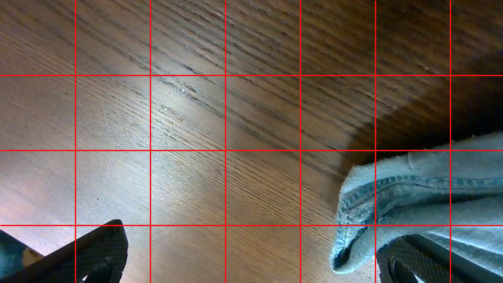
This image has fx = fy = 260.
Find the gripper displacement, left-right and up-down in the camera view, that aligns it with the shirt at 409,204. 5.1 cm right, 1.9 cm up
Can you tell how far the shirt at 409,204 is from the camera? About 8.0 cm
